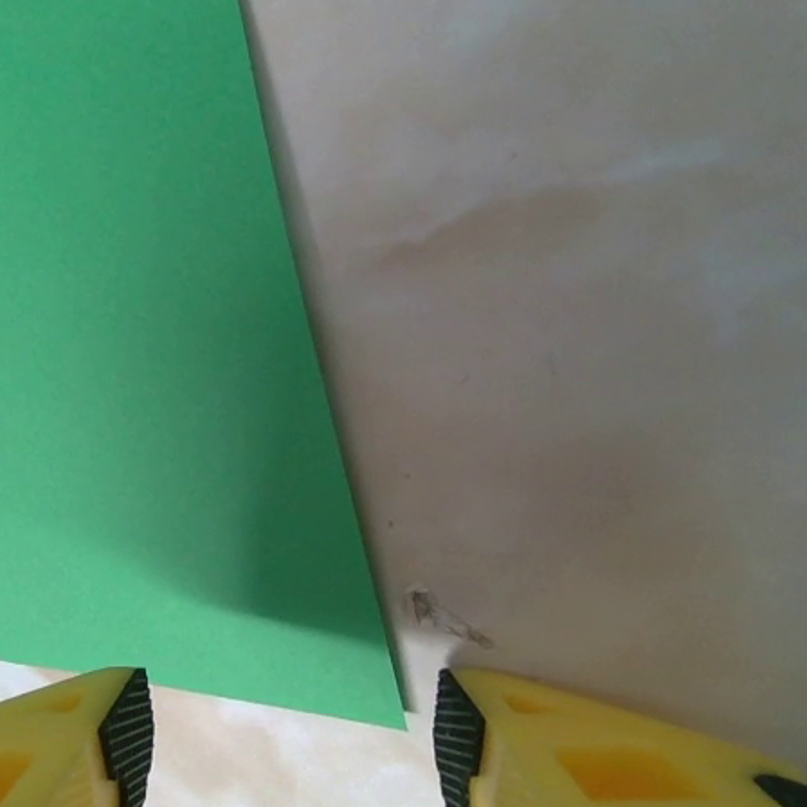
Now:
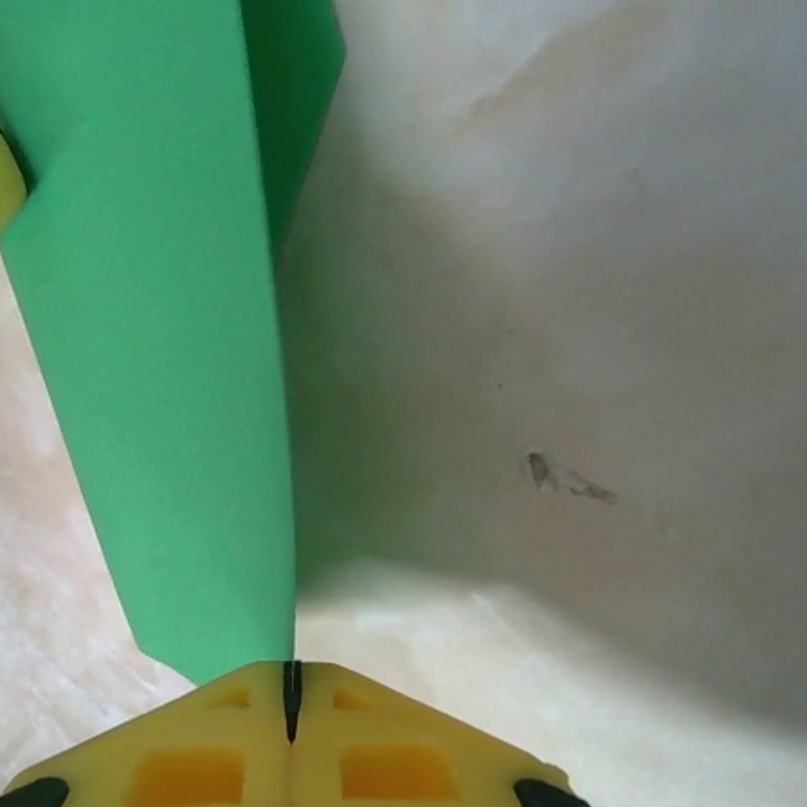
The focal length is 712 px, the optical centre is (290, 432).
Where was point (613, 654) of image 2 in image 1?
hidden
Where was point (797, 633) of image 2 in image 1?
hidden
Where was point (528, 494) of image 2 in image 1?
[408, 626]
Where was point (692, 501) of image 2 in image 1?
[564, 660]
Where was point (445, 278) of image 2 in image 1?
[346, 410]
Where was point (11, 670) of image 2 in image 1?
out of view
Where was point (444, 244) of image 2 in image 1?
[347, 376]
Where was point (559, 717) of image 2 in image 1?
out of view
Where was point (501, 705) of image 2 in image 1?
[361, 803]
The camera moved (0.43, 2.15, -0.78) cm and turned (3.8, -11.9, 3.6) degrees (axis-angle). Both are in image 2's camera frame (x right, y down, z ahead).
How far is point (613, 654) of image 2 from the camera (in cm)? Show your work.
Same point in image 1: hidden, so can't triangulate
Estimated depth ≈ 9.3 cm
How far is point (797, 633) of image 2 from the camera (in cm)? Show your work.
Same point in image 1: hidden, so can't triangulate
Estimated depth ≈ 7.8 cm
